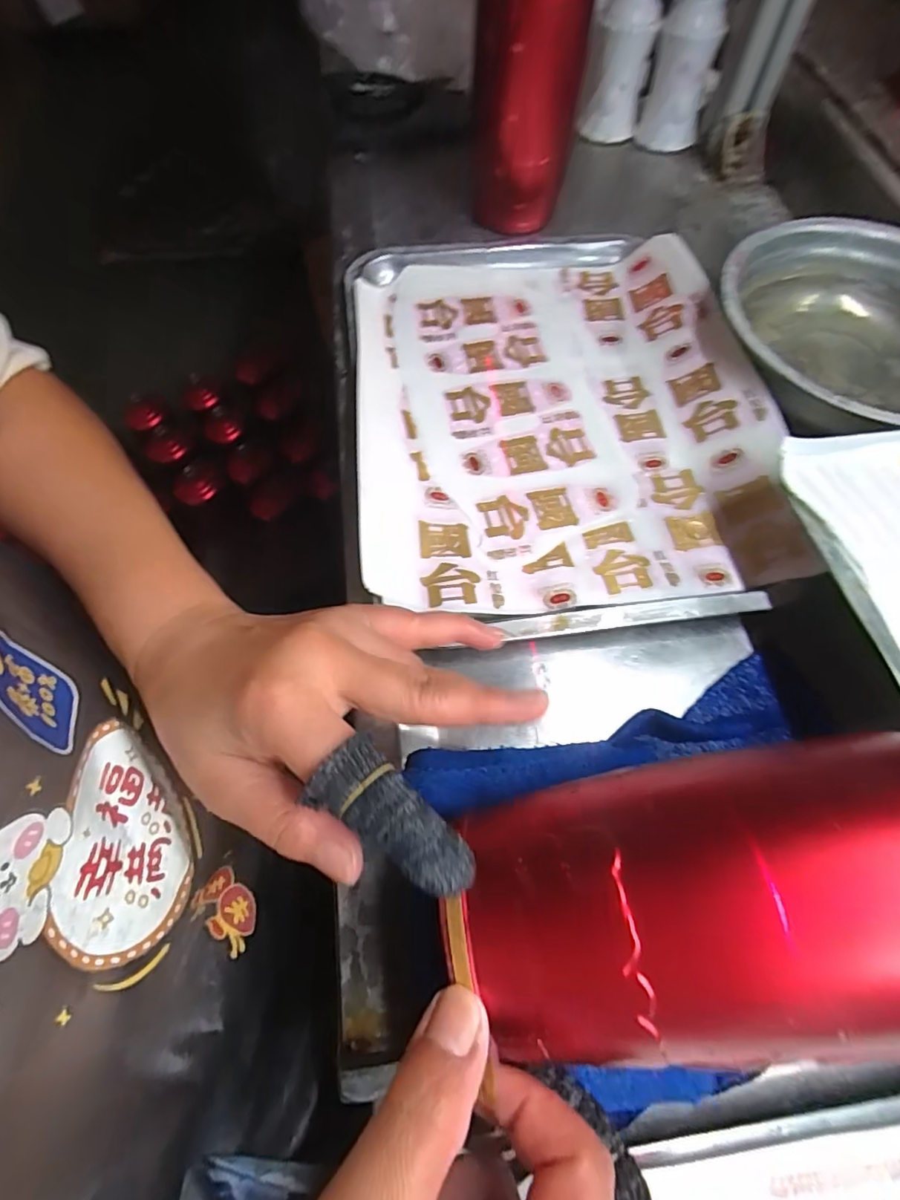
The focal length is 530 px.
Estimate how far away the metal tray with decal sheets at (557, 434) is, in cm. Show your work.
Edges: (355, 434), (786, 434)
Physical size ≈ 29.5 cm
Size in pixels = 786 - 355 = 431 px
Depth = focal length · physical size / size in pixels = 530 · 29.5 / 431 = 36.3 cm
